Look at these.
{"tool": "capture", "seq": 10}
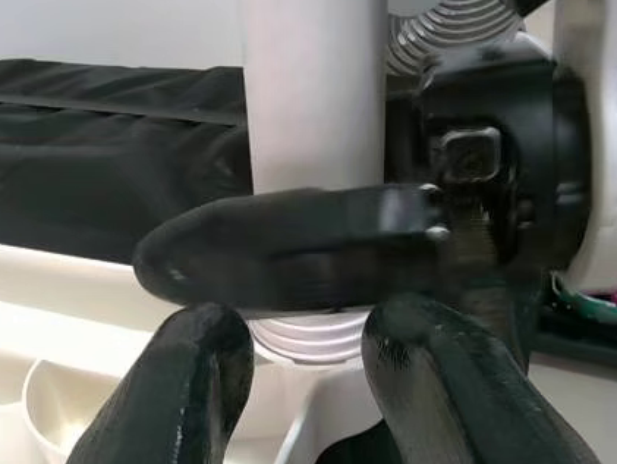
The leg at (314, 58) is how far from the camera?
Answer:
5.1 in.
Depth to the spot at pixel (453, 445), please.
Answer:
2.6 in.
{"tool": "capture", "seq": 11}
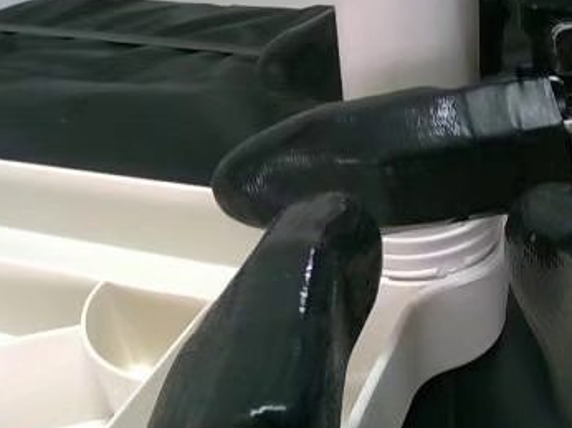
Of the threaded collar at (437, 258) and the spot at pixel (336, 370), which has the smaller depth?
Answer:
The spot at pixel (336, 370).
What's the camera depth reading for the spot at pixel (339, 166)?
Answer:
4.6 in.
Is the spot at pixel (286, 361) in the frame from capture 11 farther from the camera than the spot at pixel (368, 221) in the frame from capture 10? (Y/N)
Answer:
N.
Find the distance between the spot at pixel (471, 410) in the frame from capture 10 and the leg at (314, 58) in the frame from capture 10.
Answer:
3.4 in.
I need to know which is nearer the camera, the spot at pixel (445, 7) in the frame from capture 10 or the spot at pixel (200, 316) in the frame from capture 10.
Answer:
The spot at pixel (200, 316) in the frame from capture 10.
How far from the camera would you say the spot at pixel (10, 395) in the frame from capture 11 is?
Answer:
7.3 in.
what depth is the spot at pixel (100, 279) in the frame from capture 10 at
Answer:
7.6 in.
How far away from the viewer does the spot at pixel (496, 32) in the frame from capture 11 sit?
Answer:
5.6 in.
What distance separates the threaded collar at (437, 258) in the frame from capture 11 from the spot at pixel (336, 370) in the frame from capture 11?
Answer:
4.1 in.
